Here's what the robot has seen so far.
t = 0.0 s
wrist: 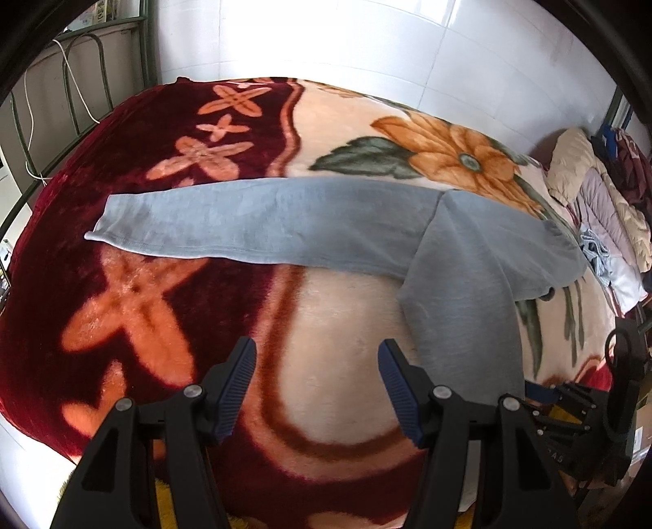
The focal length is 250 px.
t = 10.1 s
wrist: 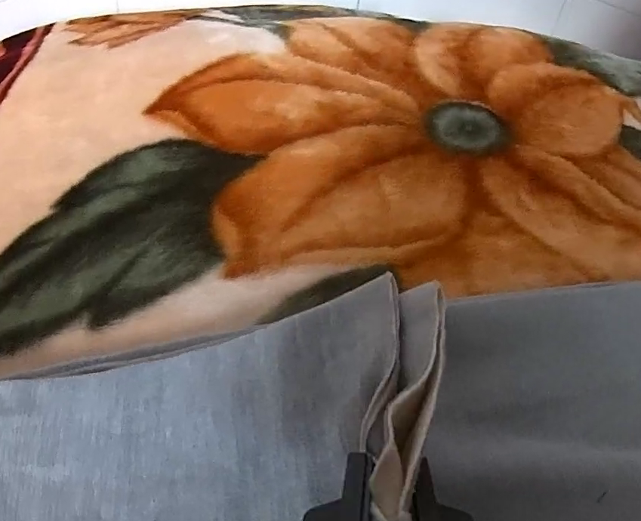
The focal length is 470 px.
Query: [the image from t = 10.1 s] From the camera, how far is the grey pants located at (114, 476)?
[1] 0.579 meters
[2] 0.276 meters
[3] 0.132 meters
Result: 3
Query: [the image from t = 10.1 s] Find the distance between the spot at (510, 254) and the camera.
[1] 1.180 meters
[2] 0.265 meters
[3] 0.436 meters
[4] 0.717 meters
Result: 2
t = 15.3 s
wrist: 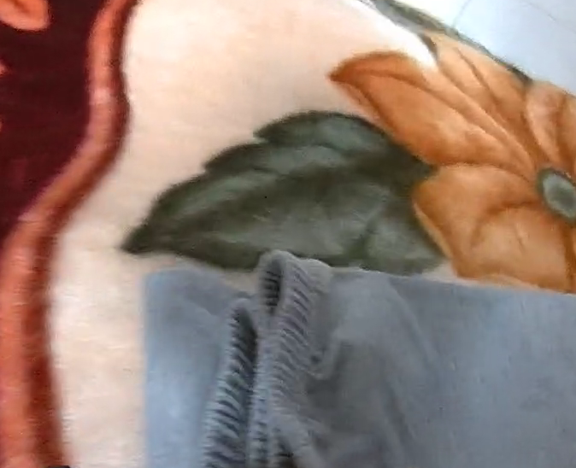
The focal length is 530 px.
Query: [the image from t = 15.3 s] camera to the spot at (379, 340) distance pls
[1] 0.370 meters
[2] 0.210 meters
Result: 2
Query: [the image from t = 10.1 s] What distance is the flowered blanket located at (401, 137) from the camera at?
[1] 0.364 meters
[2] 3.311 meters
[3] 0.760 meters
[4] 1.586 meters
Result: 1
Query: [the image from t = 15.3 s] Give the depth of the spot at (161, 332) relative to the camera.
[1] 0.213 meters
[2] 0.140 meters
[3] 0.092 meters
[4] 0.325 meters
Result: 1
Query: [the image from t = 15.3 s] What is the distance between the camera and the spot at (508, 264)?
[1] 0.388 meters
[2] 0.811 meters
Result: 1
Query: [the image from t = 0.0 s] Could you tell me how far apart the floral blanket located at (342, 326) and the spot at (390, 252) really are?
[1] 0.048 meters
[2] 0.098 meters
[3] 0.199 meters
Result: 2
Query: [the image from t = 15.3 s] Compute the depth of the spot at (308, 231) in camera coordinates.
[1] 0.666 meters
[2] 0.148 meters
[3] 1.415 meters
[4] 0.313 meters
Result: 4
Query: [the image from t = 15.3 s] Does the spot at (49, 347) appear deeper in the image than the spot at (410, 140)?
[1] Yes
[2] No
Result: 2
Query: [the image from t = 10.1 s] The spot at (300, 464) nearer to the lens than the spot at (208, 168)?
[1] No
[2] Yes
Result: 2
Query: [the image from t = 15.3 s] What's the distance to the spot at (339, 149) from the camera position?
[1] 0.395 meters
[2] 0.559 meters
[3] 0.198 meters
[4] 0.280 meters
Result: 1
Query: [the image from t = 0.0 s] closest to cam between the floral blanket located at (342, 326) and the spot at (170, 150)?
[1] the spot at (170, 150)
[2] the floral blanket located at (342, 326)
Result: 2
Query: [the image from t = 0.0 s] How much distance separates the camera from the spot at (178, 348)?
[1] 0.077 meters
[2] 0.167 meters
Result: 2
